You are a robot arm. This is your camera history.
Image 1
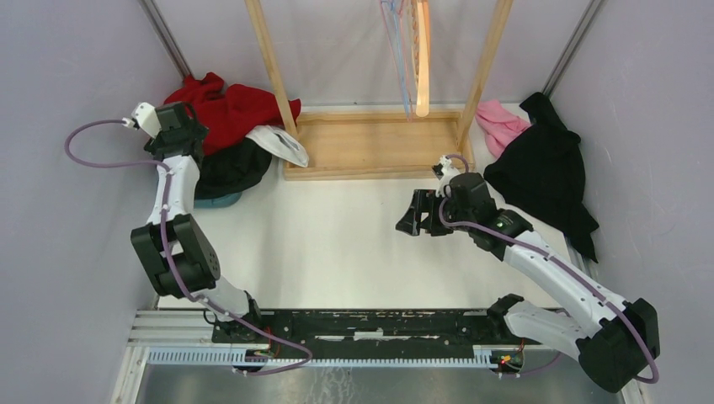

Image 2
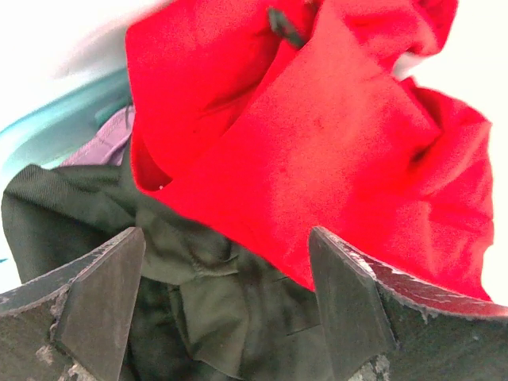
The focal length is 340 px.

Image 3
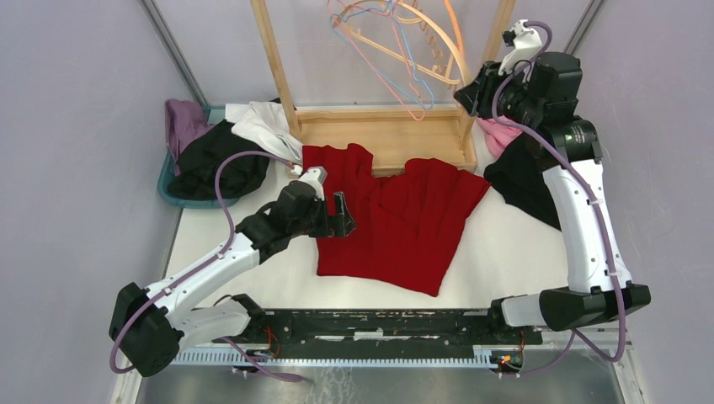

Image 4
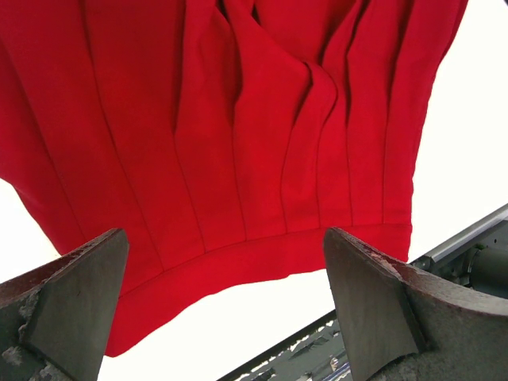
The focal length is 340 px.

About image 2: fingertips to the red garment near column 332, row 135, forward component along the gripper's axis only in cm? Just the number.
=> 8.7
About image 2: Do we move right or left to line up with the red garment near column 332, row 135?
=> right
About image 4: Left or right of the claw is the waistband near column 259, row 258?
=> right
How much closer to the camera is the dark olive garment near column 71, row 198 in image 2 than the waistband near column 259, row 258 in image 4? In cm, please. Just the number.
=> 5.2
